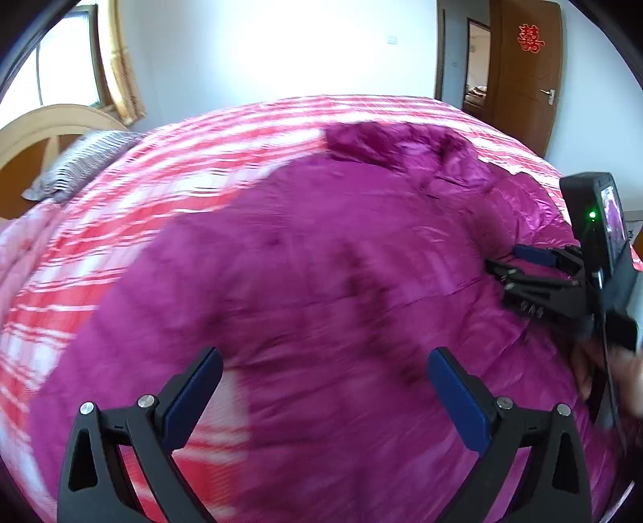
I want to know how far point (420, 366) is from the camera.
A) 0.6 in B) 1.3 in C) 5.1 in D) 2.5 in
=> C
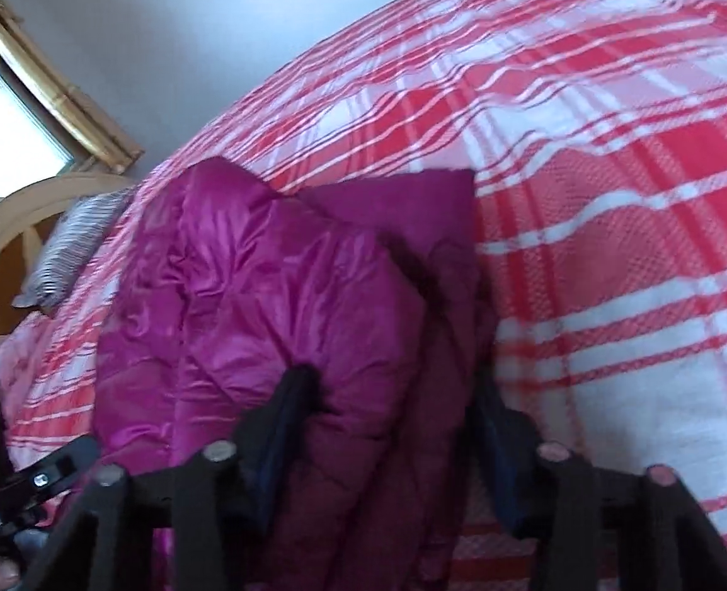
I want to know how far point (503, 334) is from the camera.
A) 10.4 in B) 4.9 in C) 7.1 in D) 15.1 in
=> B
